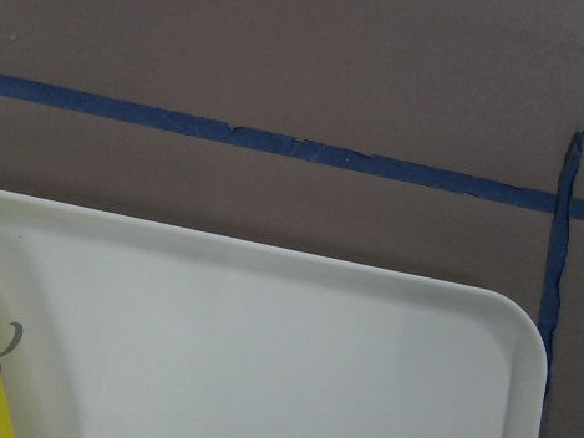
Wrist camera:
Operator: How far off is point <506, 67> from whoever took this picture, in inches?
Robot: 11.7
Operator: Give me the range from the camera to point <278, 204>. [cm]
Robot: 27.4
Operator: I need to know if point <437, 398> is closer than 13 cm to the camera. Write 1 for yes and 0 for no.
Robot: 0
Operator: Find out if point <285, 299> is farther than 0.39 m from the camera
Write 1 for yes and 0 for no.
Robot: 0
